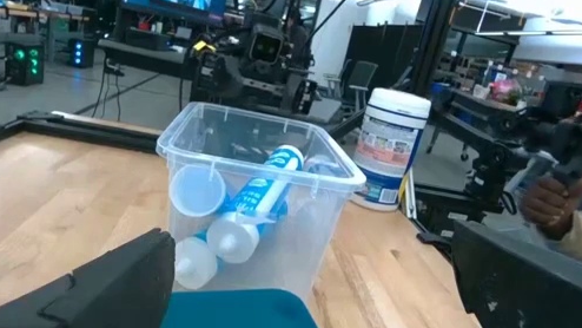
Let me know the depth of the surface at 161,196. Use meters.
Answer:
About 0.589 meters
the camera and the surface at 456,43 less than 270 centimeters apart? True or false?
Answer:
False
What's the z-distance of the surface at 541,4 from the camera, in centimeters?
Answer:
About 525.6 centimeters
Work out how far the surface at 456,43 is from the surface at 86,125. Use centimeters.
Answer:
About 557.9 centimeters
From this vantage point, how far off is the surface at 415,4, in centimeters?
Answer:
About 502.0 centimeters
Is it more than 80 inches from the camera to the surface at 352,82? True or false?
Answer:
True
